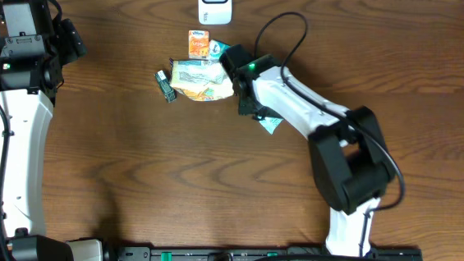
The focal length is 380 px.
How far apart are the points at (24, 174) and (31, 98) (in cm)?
9.4
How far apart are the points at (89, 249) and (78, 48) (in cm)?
35.6
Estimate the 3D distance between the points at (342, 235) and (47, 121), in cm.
48.7
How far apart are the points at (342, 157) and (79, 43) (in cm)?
48.3
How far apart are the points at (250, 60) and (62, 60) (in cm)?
34.8
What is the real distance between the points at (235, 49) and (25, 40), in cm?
38.4
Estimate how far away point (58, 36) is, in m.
0.64
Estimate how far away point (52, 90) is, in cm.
51.5
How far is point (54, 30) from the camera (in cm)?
63.8
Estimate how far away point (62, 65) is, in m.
0.66
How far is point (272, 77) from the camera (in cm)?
62.3
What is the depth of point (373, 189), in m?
0.50
